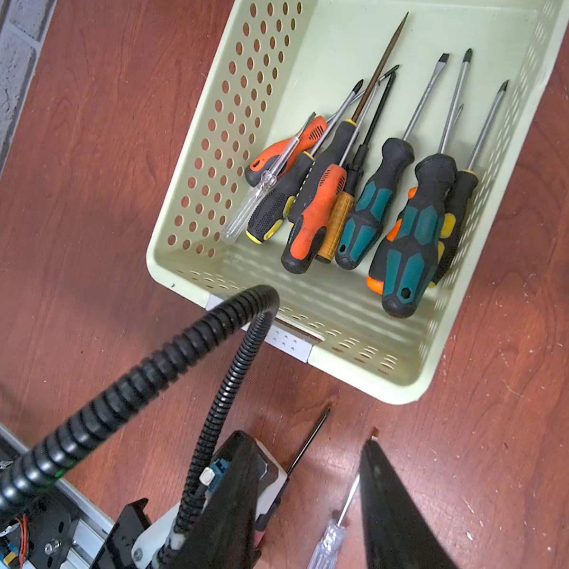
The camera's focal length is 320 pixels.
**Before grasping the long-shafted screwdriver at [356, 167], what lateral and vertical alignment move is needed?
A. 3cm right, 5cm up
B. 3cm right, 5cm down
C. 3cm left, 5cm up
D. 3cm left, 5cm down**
A.

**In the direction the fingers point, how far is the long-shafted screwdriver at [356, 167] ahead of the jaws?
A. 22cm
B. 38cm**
A.

